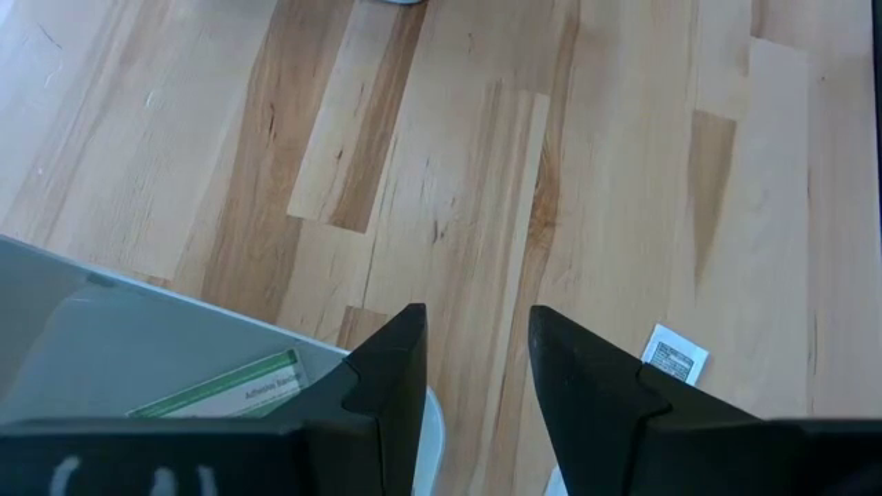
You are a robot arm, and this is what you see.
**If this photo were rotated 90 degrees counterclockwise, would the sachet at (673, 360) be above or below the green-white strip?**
above

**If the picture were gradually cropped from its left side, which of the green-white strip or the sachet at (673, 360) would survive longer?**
the sachet

